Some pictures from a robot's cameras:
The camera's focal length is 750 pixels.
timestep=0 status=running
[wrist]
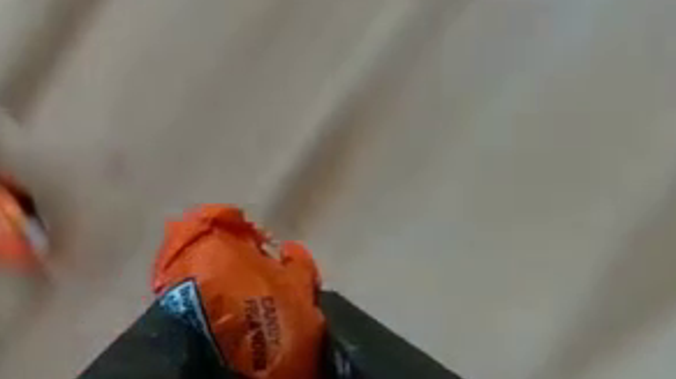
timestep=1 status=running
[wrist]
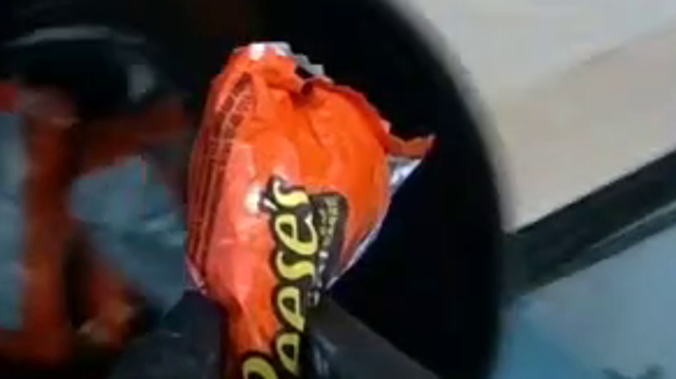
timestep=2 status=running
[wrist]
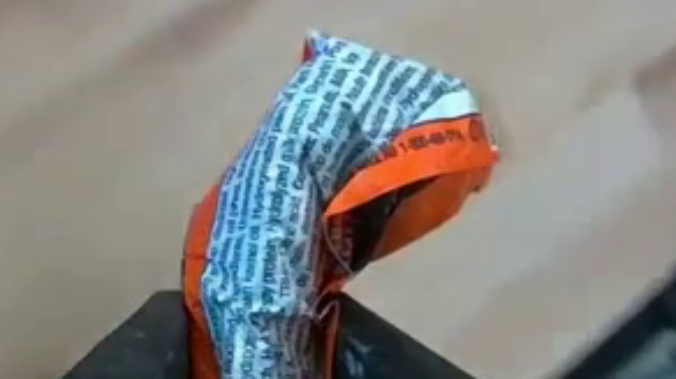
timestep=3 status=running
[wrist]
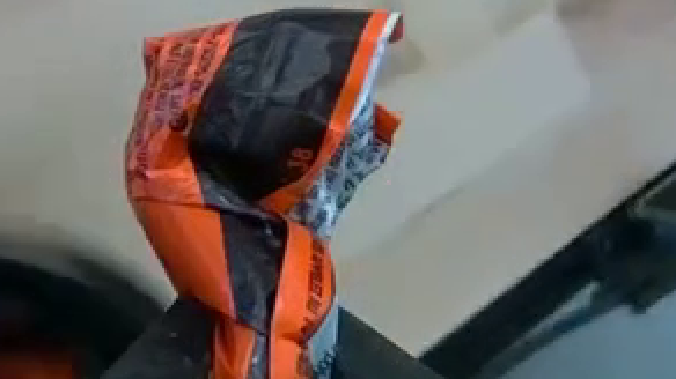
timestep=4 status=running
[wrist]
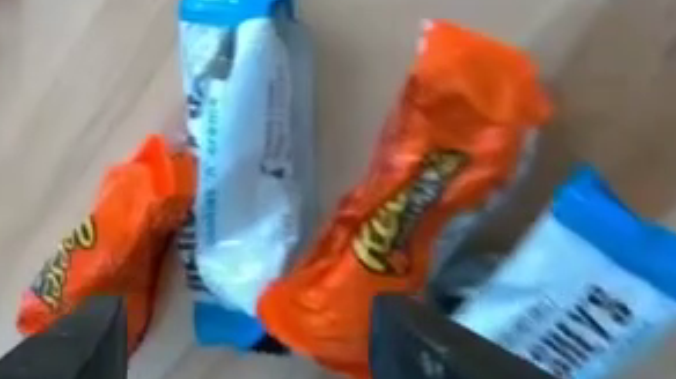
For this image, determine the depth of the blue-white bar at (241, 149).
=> That's 0.169 m.
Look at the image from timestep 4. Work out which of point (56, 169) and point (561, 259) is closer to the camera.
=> Point (561, 259) is closer.
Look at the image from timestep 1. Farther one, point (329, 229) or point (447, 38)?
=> Point (447, 38) sits farther back.
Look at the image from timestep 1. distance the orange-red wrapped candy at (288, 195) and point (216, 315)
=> That's roughly 0.018 m.
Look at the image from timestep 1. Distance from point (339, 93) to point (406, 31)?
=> 0.038 m or so.
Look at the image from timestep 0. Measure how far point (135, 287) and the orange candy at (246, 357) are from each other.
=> Close to 0.190 m.
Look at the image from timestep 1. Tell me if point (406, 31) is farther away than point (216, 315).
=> yes
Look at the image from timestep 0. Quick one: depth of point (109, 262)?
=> Maybe 0.264 m.
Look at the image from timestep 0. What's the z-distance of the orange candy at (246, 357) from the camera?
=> It's roughly 0.086 m from the lens.
